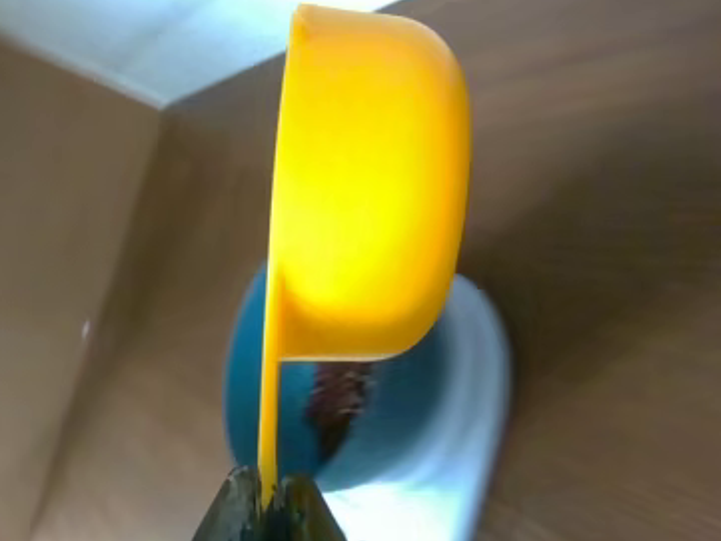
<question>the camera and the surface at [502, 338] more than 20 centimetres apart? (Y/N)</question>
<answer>Y.</answer>
